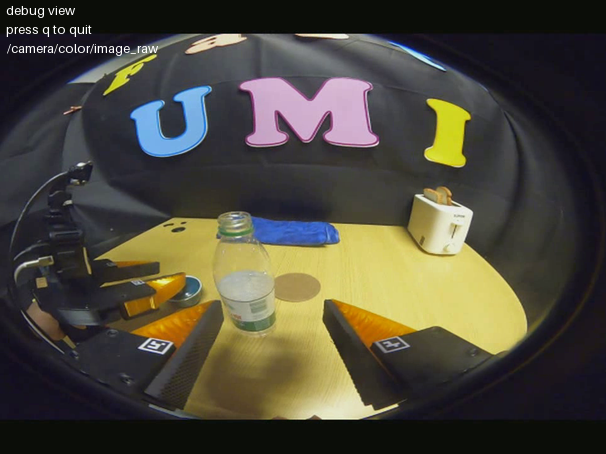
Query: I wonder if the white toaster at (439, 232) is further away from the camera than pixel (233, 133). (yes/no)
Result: no
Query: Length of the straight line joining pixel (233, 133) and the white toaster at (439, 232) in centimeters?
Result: 73.2
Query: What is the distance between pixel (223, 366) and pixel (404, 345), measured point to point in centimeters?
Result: 26.3
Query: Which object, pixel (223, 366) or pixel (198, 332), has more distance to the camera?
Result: pixel (223, 366)
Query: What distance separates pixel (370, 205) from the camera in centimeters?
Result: 72.7
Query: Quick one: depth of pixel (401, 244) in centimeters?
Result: 61.8
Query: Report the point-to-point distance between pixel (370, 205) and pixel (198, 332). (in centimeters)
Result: 72.4
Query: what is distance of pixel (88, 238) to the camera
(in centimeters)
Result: 55.3
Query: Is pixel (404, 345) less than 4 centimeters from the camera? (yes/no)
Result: no
